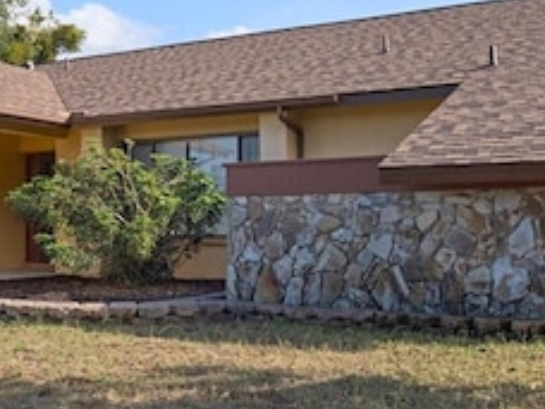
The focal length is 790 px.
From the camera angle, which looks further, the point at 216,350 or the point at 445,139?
the point at 445,139

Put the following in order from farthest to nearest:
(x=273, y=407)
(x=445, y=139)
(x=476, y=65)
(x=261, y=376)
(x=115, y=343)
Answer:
1. (x=476, y=65)
2. (x=445, y=139)
3. (x=115, y=343)
4. (x=261, y=376)
5. (x=273, y=407)

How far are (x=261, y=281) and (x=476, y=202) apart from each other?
285cm

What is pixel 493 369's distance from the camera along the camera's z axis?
666 centimetres

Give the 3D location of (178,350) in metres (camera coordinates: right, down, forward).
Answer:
(-0.92, 1.41, 7.52)

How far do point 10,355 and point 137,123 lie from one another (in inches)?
300

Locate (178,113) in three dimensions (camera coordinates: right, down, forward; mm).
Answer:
(-1666, -1570, 13638)

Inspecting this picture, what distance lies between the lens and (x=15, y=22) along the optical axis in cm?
3240

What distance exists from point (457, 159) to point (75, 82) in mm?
10385

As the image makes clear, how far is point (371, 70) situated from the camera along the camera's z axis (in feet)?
43.6

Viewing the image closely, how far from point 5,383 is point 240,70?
31.8 feet

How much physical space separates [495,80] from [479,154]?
277 centimetres

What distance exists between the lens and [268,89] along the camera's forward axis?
43.9 ft

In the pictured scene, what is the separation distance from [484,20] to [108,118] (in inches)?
272

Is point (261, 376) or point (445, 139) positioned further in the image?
point (445, 139)

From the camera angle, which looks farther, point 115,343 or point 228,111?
point 228,111

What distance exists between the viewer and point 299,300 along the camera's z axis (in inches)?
387

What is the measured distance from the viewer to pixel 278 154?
42.9 ft

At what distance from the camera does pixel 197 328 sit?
8.81 metres

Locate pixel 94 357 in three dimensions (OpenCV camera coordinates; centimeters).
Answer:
(-167, 143, 718)

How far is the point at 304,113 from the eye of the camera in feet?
43.8

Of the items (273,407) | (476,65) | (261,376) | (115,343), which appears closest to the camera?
(273,407)

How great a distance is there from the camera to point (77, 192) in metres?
11.6
